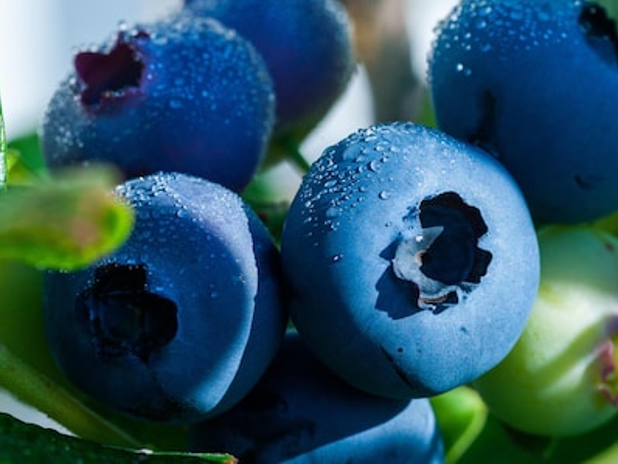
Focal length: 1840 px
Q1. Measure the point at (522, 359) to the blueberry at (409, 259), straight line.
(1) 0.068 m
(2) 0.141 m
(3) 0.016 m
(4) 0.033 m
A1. 3

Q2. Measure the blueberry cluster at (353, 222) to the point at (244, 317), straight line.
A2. 0.008 m

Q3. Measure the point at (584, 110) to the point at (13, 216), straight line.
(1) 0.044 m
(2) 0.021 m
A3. 1

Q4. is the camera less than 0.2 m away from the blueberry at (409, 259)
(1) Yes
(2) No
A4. 1

